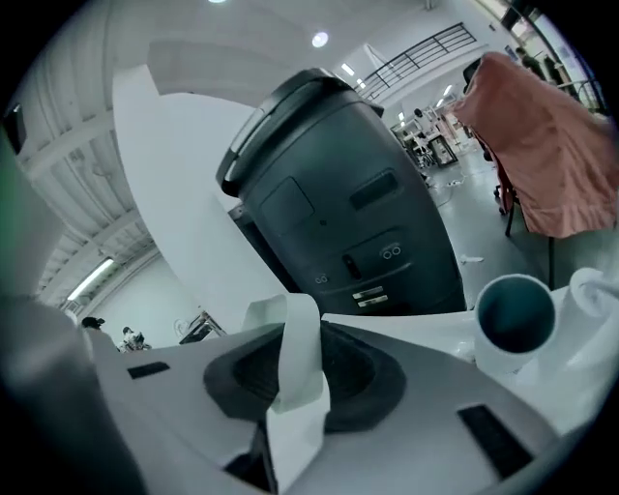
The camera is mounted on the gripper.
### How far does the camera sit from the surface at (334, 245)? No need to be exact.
around 40 cm

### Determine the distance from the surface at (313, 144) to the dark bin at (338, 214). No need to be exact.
around 18 cm

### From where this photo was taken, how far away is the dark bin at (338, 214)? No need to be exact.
around 36 cm

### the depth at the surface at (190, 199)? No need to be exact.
around 38 cm

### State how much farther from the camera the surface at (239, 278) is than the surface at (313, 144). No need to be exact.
around 12 cm

